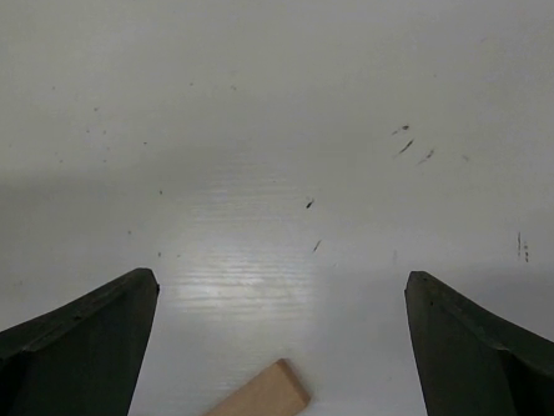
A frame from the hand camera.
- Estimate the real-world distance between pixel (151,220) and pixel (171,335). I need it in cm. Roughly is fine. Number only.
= 7
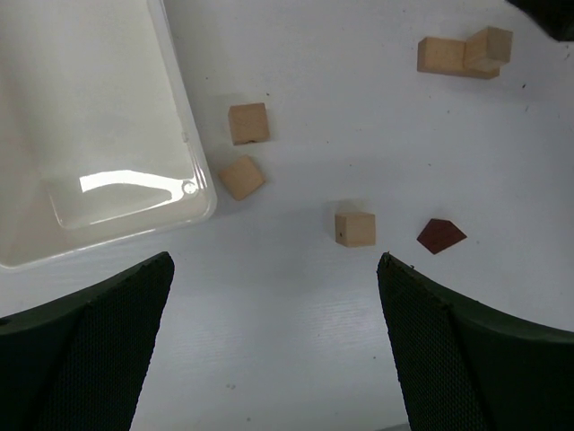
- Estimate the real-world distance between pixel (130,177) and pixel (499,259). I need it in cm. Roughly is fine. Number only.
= 40
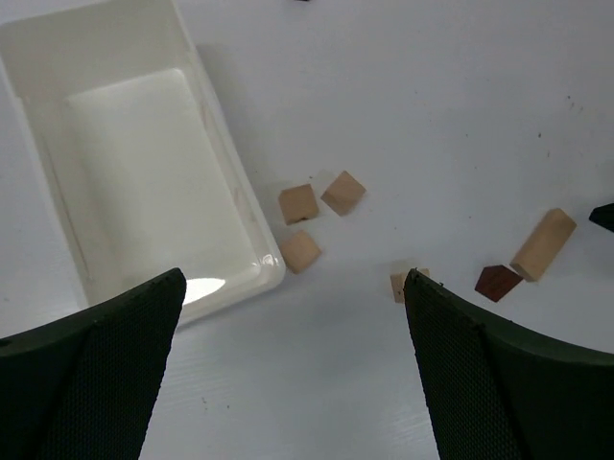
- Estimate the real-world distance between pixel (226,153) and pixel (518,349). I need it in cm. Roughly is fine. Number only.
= 26
